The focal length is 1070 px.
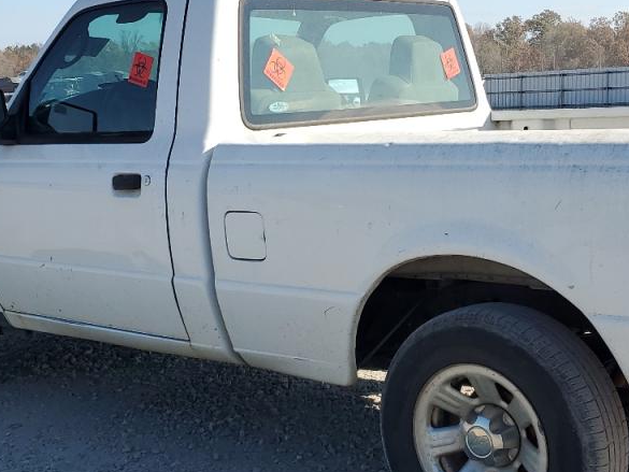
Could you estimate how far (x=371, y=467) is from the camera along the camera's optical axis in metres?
4.59

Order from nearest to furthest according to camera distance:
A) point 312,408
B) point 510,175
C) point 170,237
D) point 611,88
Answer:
point 510,175 → point 170,237 → point 312,408 → point 611,88

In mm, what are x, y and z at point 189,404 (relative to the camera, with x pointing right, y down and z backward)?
(-644, 877, -5547)

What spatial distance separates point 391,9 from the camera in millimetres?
5311

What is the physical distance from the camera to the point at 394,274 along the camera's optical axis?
389cm

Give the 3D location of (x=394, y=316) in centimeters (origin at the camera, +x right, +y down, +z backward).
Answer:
(32, 32, -425)

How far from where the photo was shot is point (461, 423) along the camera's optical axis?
142 inches

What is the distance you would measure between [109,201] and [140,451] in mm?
1173

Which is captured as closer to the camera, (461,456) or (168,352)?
(461,456)

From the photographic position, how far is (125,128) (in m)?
4.71

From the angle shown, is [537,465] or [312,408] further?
[312,408]

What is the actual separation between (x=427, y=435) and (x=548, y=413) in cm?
54

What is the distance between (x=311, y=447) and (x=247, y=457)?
0.29 m

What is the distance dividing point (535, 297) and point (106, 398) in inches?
113

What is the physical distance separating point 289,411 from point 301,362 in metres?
1.23

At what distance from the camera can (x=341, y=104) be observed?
15.8 feet

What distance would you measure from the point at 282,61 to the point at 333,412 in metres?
1.78

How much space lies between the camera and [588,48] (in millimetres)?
53269

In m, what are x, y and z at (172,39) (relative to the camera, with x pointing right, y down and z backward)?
(-0.59, -0.82, -4.57)

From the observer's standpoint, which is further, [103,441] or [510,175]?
[103,441]

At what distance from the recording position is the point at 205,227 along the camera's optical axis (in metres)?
4.30

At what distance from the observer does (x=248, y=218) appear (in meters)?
4.12

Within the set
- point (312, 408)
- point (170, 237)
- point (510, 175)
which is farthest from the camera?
point (312, 408)
